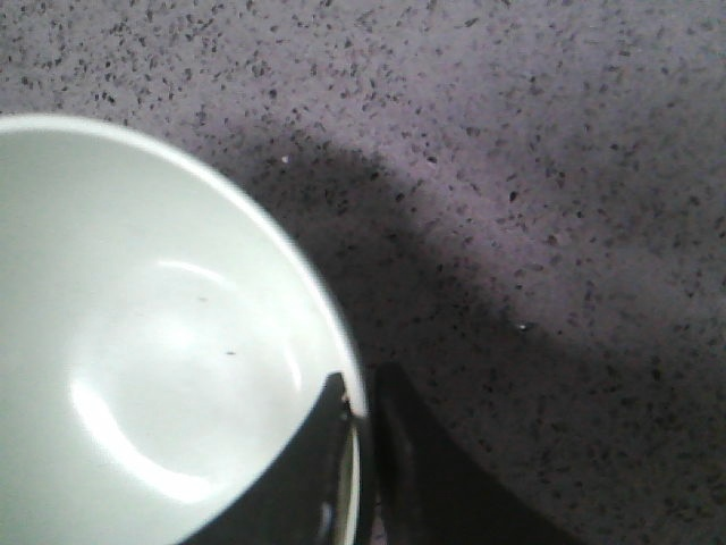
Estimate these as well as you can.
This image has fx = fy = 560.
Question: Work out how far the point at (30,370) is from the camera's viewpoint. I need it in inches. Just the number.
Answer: 6.3

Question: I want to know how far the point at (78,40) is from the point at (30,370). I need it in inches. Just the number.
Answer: 4.6

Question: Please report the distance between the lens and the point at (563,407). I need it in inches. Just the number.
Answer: 6.1

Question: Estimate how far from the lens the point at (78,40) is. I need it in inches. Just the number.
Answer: 7.9

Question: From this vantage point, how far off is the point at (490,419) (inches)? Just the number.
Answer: 6.3

